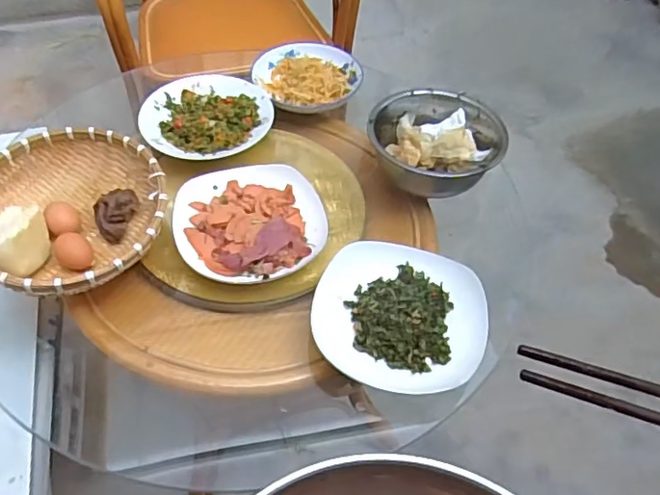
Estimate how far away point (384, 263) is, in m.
0.619
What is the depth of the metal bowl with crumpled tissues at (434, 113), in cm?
80.4
